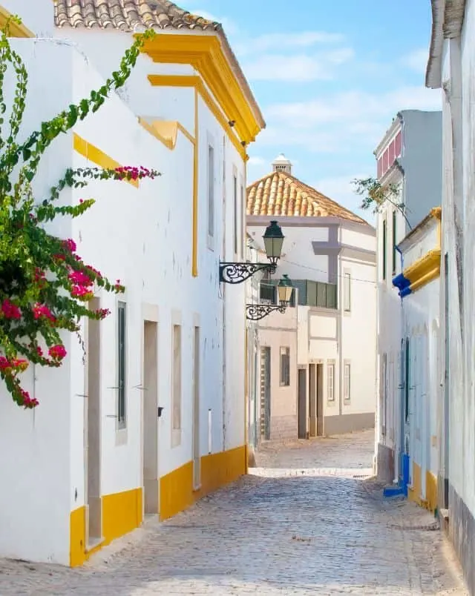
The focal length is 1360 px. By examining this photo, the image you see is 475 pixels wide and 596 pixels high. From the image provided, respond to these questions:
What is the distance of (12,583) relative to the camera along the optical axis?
368 inches

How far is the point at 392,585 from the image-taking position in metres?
10.3

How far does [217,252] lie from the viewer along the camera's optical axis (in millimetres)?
21188

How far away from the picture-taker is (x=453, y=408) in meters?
12.6

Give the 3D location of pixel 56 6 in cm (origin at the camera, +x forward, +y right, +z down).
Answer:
(1994, -266, -429)

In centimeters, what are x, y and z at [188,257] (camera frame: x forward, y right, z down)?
(1769, -63, -53)

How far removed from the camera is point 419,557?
40.6 feet

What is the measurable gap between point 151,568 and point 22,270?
2727 millimetres

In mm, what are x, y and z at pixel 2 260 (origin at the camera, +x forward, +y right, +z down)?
(9609, -1664, -266)

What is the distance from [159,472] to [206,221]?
5320mm

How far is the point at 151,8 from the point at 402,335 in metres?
6.78

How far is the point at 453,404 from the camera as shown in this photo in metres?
12.5

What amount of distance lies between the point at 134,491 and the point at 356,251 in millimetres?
33757

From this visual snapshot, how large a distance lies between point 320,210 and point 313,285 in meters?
3.44

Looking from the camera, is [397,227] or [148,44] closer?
[148,44]

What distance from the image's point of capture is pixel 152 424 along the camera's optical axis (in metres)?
15.2

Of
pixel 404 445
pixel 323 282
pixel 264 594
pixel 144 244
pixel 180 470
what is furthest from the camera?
pixel 323 282

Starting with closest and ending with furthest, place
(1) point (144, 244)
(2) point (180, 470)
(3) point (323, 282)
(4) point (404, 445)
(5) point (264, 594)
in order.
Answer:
1. (5) point (264, 594)
2. (1) point (144, 244)
3. (2) point (180, 470)
4. (4) point (404, 445)
5. (3) point (323, 282)

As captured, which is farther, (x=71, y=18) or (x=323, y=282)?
(x=323, y=282)

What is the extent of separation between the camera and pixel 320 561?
11531 millimetres

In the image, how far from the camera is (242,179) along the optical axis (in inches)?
1003

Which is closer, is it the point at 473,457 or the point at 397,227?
the point at 473,457

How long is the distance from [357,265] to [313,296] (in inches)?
170
